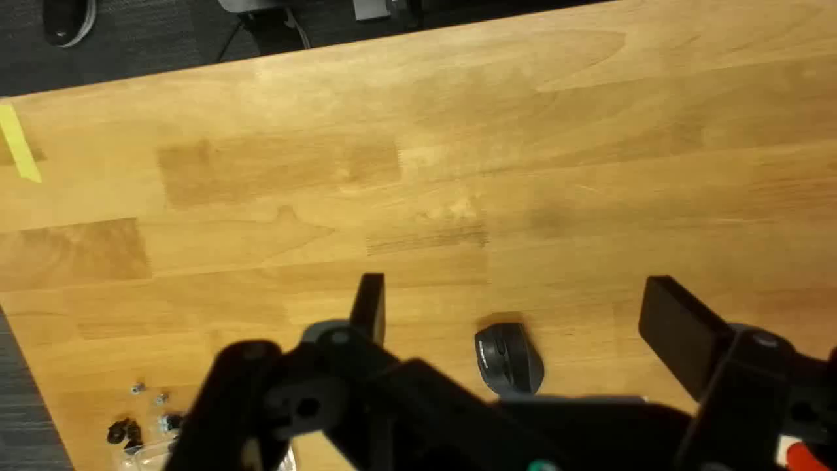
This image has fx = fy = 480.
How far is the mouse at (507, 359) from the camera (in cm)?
54.1
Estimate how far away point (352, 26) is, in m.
1.24
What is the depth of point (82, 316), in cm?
62.0
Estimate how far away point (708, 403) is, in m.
0.09
